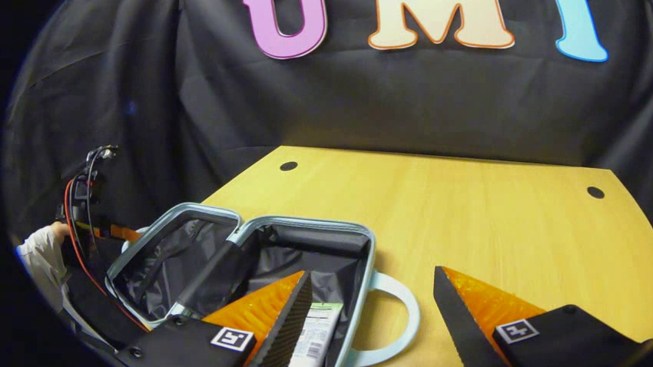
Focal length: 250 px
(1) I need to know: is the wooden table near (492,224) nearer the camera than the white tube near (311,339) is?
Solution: Nope
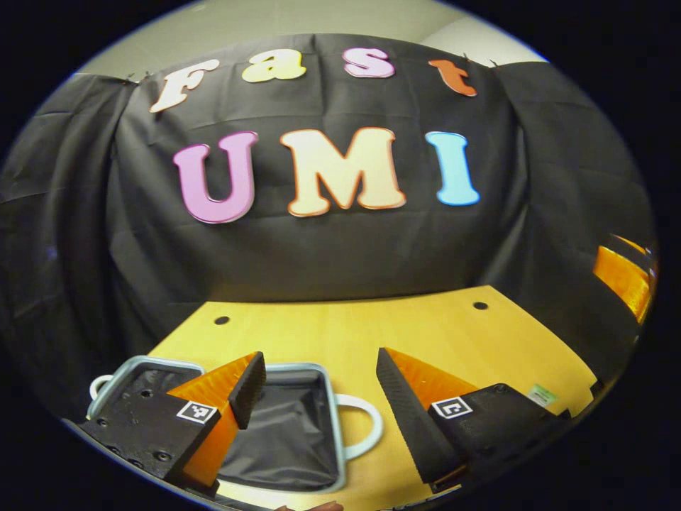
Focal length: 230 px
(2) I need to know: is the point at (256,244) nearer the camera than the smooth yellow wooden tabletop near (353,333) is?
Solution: Nope
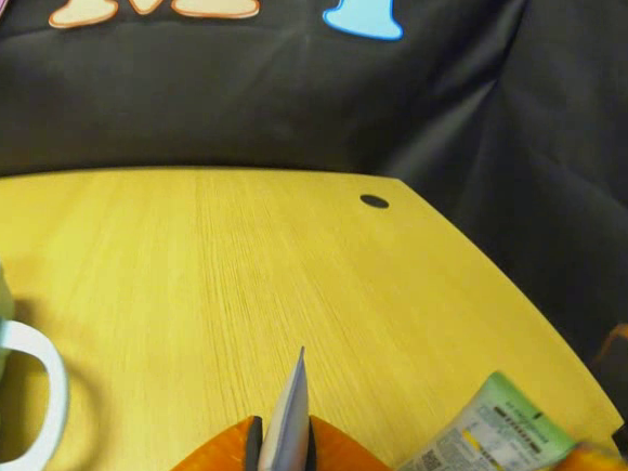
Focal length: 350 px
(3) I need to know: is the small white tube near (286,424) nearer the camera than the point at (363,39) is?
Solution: Yep
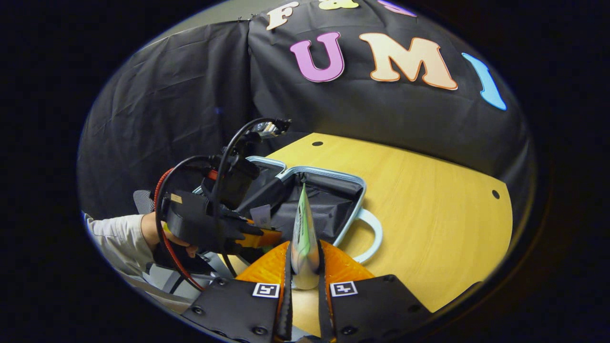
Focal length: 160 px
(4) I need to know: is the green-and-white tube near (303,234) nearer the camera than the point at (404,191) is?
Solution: Yep
